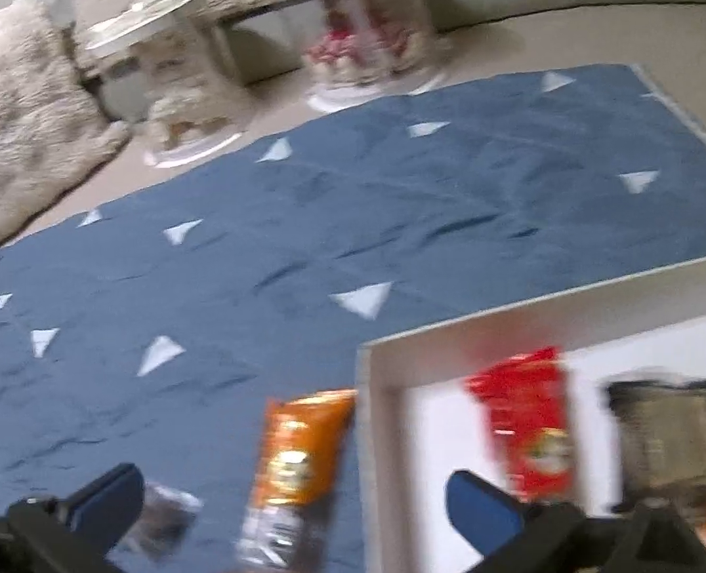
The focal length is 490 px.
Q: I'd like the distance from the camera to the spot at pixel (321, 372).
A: ~13 in
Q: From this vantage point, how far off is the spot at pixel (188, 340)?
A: ~15 in
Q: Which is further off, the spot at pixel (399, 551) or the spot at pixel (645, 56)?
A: the spot at pixel (645, 56)
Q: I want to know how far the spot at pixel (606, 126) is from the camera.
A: ~17 in
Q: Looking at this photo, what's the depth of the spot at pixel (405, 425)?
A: ~11 in
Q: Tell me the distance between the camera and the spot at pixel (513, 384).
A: ~10 in
